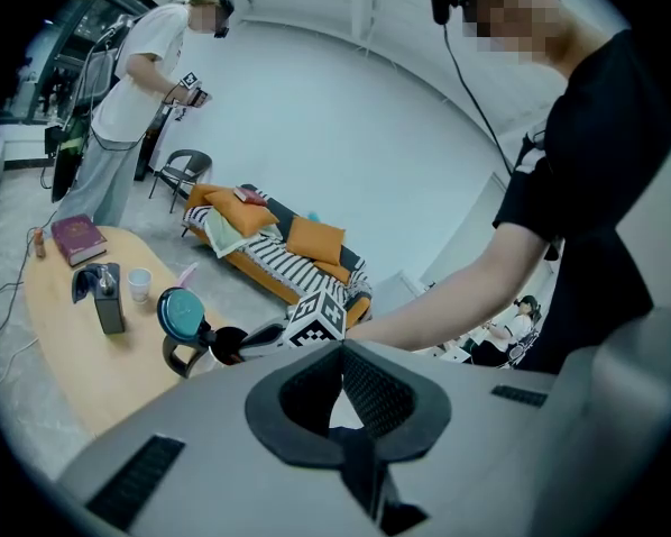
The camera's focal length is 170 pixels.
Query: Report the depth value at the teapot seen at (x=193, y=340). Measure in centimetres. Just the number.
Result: 22
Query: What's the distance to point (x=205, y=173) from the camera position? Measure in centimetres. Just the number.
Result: 162
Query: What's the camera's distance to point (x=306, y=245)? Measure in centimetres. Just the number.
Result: 153
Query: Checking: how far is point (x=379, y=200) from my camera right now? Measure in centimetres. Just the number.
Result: 162
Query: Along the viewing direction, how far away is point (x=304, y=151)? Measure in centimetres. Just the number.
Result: 151
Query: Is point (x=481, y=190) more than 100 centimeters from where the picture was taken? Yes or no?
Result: yes
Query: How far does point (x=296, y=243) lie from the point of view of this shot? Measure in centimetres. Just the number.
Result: 152
